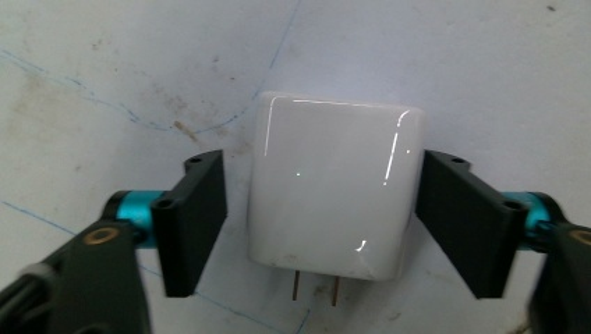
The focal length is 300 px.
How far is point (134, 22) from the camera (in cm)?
10.6
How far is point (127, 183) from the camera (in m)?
0.113
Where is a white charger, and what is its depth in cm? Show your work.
Position in the image: (339, 148)
Endpoints: (324, 273), (343, 102)
Size in the image = √((343 - 324)² + (273 - 102)²) = 172 px
Physical size ≈ 5.0 cm
Distance = focal length × physical size / size in the image = 300 × 5.0 / 172 = 8.7 cm
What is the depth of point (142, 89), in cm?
10.9
